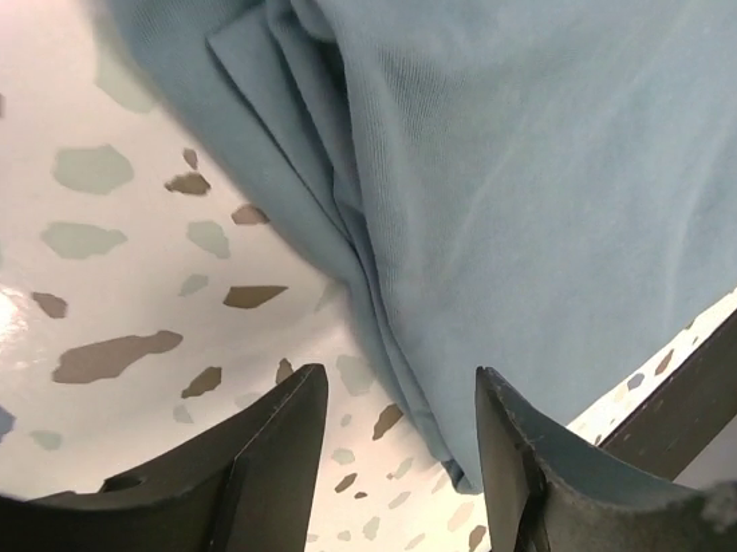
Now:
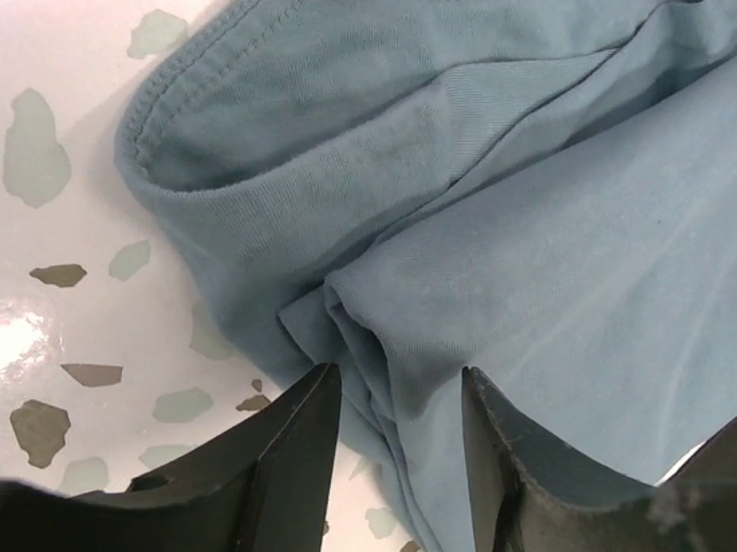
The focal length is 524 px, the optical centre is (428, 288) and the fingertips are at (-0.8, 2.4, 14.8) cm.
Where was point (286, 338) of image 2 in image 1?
[222, 78]
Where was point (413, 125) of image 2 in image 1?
out of view
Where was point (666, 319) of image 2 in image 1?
[676, 139]
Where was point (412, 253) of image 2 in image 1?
out of view
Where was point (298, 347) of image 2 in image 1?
[240, 94]
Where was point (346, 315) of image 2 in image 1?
[296, 26]
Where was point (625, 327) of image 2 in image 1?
[630, 140]
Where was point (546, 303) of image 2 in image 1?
[545, 43]
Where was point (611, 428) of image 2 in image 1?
[616, 267]
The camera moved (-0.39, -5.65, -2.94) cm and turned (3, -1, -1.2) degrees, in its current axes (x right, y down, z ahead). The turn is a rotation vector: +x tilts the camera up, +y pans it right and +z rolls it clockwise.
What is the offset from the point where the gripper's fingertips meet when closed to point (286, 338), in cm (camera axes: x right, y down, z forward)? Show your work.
Same point in image 1: (222, 78)
Lens distortion: small
Corrected for the turn = (222, 78) rotated by (-3, 1, 1.2) degrees = (240, 106)
Shift in y = 106 − 338 = -232 px
Pixels from centre = 106 − 288 = -182 px
Depth = (focal length × move down − pixels from centre × move ahead) ÷ shift = (524 × (-5.65) − (-182) × (-2.94)) ÷ (-232) = (-2960.6 − 535.08) ÷ (-232) = -3495.68 ÷ (-232) = 15.1 cm
Right of the camera = (x − centre x) × depth ÷ focal length = (286 − 428) × 15.1 ÷ 524 = -4.1 cm
Down from the camera = (y − centre y) × depth ÷ focal length = (338 − 288) × 15.1 ÷ 524 = 1.4 cm
Offset = (right, down, depth) − fingertips = (-4.1, 1.4, 15.1) − (-0.8, 2.4, 14.8) = (-3.3, -1.0, 0.3) cm
Between the fingers? maybe
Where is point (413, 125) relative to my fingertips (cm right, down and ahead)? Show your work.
Same point in image 1: out of view, so can't triangulate
Depth by eye ≈ 14.1 cm
Right of the camera = (x − centre x) × depth ÷ focal length = (413 − 428) × 14.1 ÷ 524 = -0.4 cm
Down from the camera = (y − centre y) × depth ÷ focal length = (125 − 288) × 14.1 ÷ 524 = -4.4 cm
Offset = (right, down, depth) − fingertips = (-0.4, -4.4, 14.1) − (-0.8, 2.4, 14.8) = (0.4, -6.8, -0.7) cm
Between the fingers? no
